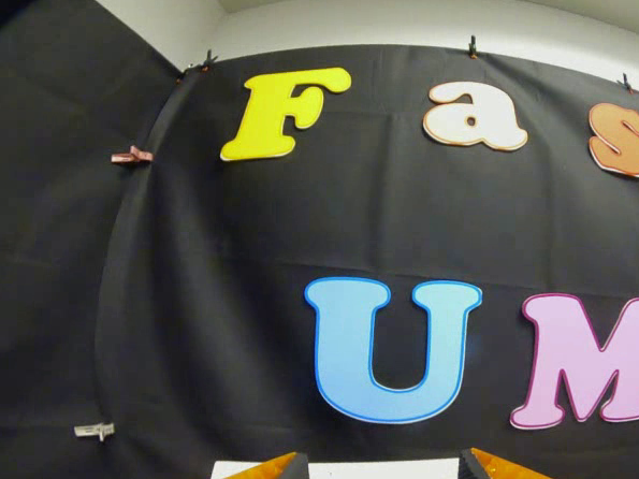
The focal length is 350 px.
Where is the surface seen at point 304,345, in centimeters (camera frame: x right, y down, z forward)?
(-3.2, 22.3, 61.7)

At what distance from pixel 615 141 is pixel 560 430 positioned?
2.414 feet

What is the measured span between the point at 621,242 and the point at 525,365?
0.361 meters

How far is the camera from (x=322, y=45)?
2.833 ft

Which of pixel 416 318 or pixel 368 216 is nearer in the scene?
pixel 416 318

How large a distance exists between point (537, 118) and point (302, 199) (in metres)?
0.574

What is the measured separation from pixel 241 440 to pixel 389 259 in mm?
519

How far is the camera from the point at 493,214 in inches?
24.17

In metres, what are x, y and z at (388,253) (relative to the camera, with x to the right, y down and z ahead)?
(0.129, 0.030, 0.636)

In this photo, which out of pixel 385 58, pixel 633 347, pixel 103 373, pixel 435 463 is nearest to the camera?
pixel 435 463

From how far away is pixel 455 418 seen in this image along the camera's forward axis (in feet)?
1.661

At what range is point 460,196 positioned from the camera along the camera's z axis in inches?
25.31

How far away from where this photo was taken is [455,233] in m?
0.620

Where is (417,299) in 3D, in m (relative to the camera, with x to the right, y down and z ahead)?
(0.176, 0.121, 0.594)

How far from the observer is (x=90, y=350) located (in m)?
0.627

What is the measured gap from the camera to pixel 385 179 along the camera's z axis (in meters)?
0.683

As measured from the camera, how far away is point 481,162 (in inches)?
25.72

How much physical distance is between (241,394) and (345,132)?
0.667m

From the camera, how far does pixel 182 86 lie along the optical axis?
36.35 inches

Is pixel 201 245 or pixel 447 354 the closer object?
pixel 447 354

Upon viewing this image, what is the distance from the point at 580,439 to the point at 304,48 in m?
1.288

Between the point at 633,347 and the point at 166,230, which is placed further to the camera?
the point at 166,230

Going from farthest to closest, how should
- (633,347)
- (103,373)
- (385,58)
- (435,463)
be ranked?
(385,58)
(103,373)
(633,347)
(435,463)
